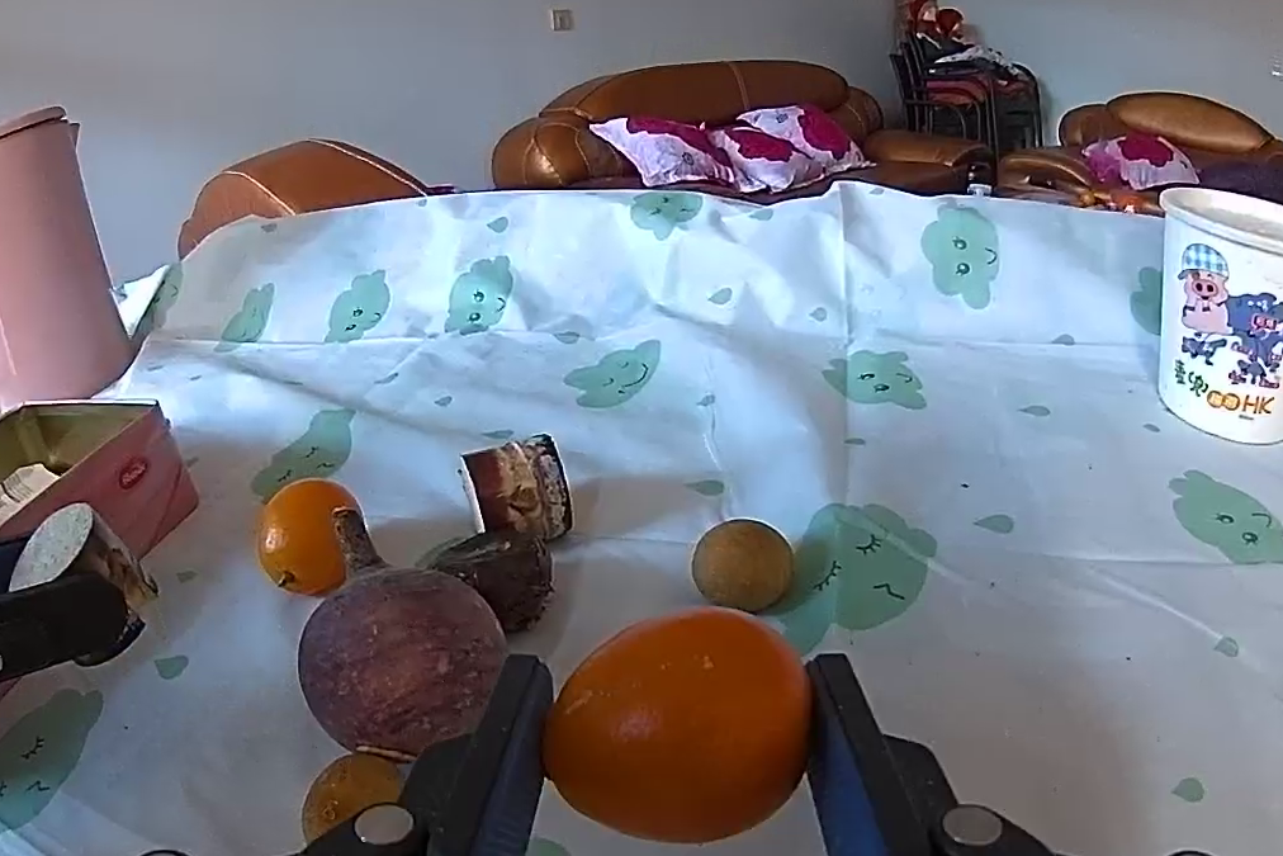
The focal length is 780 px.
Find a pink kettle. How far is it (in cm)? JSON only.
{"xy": [15, 256], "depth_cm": 37.6}
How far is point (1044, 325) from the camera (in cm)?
37.1
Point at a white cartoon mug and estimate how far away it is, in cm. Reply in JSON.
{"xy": [1255, 279], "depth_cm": 23.9}
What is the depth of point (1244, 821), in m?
0.132
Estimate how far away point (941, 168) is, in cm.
303.5
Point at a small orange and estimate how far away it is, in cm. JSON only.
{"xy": [677, 732], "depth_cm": 9.8}
